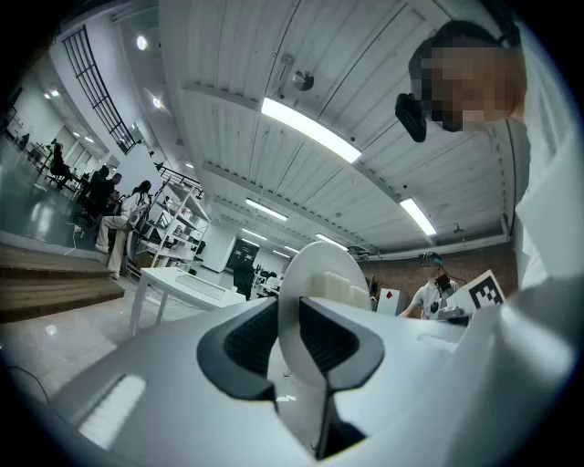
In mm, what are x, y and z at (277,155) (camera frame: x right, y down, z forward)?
(-216, -1260, 2099)

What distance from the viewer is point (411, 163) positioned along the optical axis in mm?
1345

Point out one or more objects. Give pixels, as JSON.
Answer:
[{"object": "plate", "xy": [314, 264]}]

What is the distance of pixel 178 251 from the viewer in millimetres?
2880

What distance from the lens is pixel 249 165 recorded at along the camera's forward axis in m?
2.542

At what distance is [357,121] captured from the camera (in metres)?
1.206

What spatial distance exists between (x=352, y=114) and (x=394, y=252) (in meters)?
3.968

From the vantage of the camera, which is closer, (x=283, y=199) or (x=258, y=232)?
(x=283, y=199)

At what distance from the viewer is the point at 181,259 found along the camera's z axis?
298.3 centimetres

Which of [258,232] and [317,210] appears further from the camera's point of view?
[258,232]

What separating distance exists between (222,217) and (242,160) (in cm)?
335.3

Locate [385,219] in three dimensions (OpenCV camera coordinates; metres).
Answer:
(2.021, -0.266, 2.610)

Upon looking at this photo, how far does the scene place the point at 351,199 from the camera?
247.4cm

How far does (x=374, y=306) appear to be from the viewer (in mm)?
2868

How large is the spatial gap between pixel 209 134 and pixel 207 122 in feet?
0.889

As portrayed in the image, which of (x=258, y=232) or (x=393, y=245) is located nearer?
(x=393, y=245)

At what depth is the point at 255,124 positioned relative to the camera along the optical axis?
5.381 feet

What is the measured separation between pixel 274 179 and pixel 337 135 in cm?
175.6
